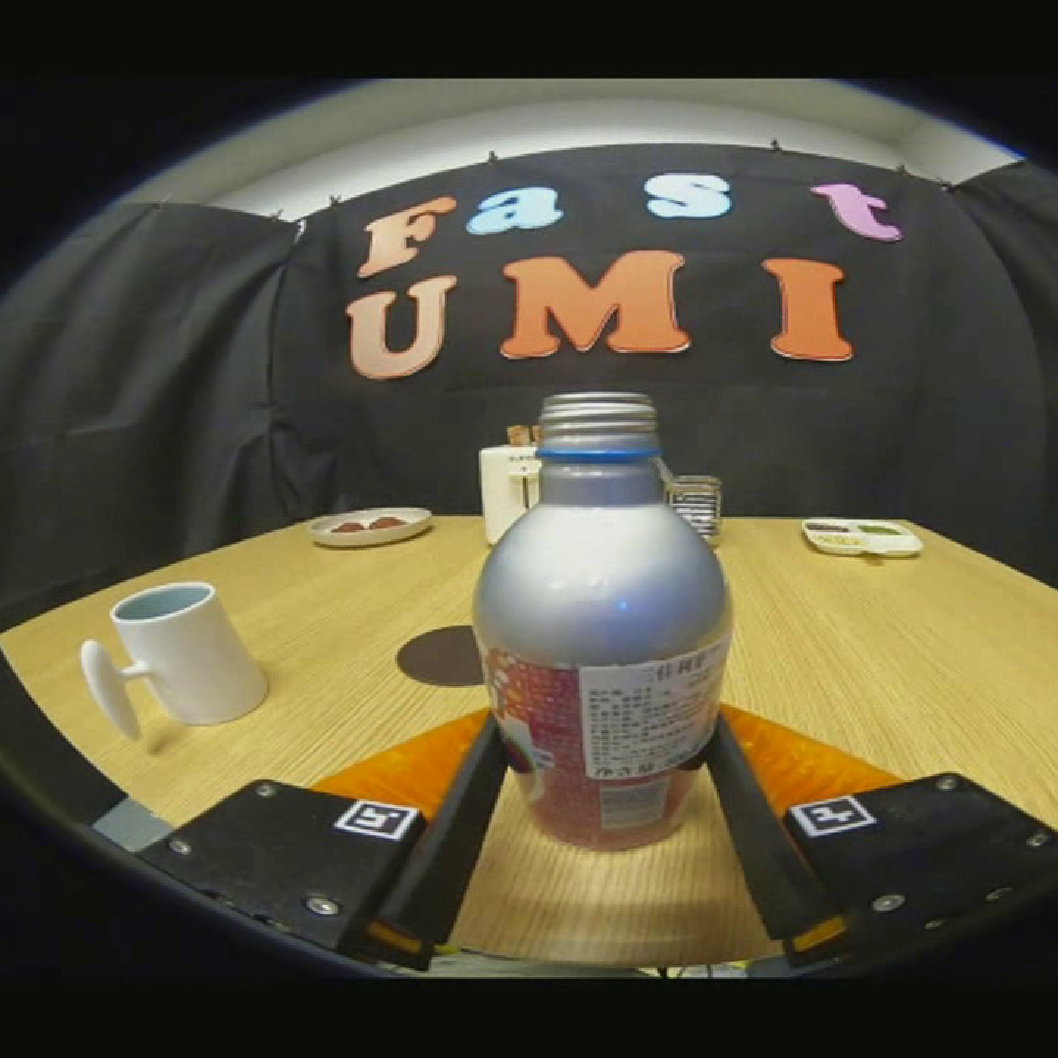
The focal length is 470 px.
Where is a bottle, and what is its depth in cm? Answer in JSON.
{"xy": [601, 647], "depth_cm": 9.7}
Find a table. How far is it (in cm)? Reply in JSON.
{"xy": [961, 663], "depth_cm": 26.1}
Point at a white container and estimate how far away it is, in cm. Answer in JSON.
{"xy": [506, 492], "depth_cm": 66.7}
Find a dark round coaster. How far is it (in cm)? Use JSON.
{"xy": [440, 656], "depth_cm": 33.8}
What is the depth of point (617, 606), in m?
0.098
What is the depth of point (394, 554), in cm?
66.4
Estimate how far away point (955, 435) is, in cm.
73.7
